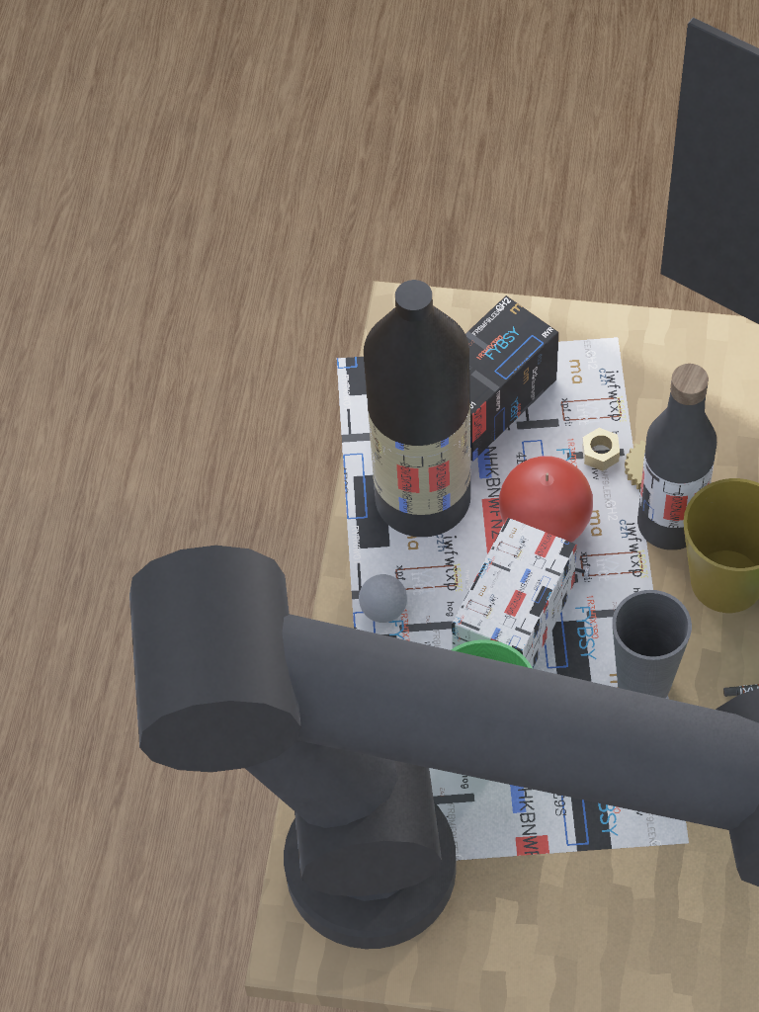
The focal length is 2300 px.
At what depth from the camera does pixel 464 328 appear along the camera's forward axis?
219.6 centimetres

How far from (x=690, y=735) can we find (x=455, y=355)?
41.3 cm

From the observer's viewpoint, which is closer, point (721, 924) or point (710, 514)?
point (721, 924)

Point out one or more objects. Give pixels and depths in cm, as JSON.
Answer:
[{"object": "box", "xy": [507, 369], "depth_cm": 207.5}, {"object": "cup", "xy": [649, 635], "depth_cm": 197.0}]

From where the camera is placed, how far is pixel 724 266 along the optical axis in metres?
1.988

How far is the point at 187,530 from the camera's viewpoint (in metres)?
2.994

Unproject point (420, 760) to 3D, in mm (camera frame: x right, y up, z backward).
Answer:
(28, -176, -1590)

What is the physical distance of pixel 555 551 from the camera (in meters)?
1.980

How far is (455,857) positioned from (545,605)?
22.8 centimetres

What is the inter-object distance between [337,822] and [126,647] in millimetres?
1221

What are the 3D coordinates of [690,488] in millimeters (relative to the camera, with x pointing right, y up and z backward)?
(267, 15, -1974)

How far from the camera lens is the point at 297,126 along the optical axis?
131.26 inches

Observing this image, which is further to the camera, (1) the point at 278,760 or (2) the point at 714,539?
(2) the point at 714,539

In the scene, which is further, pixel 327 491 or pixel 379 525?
pixel 327 491

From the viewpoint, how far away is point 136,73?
133.76 inches

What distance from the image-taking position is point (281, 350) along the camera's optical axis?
3133 mm

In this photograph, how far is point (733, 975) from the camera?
186.0cm

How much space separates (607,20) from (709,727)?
1984mm
